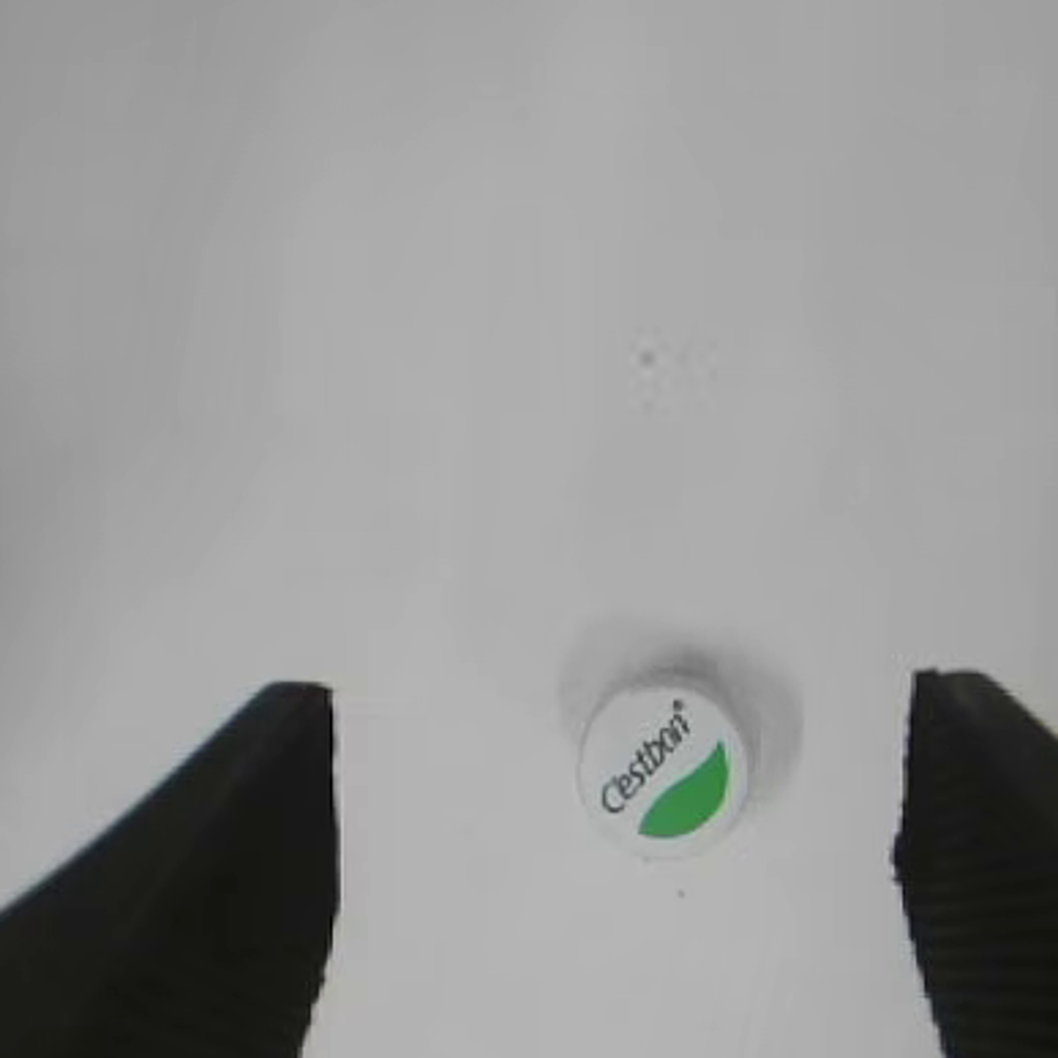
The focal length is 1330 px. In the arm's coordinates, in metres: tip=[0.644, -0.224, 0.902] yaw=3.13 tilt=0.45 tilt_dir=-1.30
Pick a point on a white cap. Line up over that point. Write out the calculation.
White cap: at (663, 748)
Going straight down, the gripper lands at: (699, 642)
Offset right in the picture ≈ -0.005 m
Offset up in the picture ≈ -0.017 m
Picture right, in the arm's axes = (cos(yaw), sin(yaw)) = (cos(3.13), sin(3.13)) = (-1.000, 0.012)
Picture up, in the arm's axes = (-sin(yaw), cos(yaw)) = (-0.012, -1.000)
Move = offset right * picture right + offset up * picture up = -0.005 * (-1.000, 0.012) + (-0.017) * (-0.012, -1.000) = (0.005, 0.017) m
Target = tip + move = (0.644, -0.224) + (0.005, 0.017) = (0.649, -0.207) m
Length of the move = sqrt(0.005^2 + 0.017^2) = 0.018 m
Lined up to begin with (within 0.02 m)? 0.018 < 0.02, so yes
